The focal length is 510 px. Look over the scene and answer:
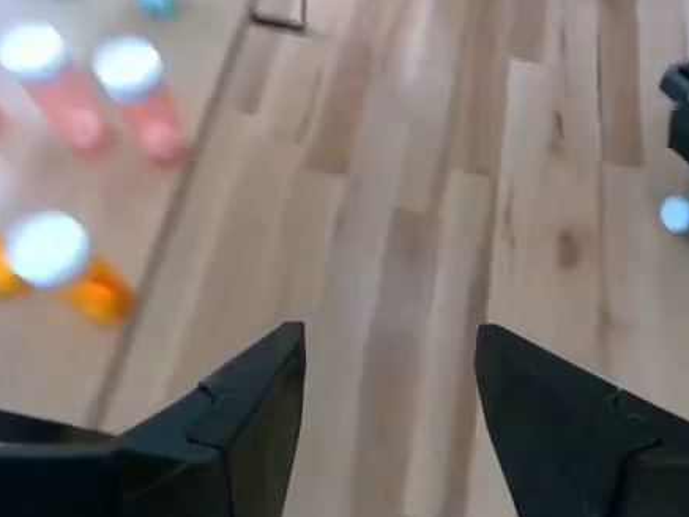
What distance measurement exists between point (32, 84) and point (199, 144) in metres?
0.081

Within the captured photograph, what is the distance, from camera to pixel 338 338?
0.390 m

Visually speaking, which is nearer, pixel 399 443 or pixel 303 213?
pixel 399 443

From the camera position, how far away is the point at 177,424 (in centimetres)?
6.3

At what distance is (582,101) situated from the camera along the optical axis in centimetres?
48.7

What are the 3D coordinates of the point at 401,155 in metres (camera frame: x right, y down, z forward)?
(0.050, -0.092, 0.452)

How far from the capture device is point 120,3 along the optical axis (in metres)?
0.309

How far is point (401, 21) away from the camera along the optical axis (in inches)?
20.26

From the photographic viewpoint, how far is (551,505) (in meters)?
0.076

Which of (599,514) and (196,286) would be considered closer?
(599,514)

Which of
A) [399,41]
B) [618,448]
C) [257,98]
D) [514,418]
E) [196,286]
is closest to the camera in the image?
[618,448]

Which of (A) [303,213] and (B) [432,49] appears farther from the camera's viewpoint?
(B) [432,49]

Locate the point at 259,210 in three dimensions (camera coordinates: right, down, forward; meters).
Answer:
(-0.070, -0.040, 0.425)

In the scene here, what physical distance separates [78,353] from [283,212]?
0.223m

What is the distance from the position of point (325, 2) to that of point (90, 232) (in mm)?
380

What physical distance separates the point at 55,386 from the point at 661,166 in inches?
19.79

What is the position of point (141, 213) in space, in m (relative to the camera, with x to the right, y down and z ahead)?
(-0.102, -0.023, 0.257)

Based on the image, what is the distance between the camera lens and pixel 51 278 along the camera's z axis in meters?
0.179

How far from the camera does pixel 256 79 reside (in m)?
0.476

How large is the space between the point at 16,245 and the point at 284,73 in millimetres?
350

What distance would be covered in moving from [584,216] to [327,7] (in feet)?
1.063

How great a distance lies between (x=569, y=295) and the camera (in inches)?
16.20

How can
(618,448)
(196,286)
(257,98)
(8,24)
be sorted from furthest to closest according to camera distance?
(257,98) > (196,286) > (8,24) > (618,448)
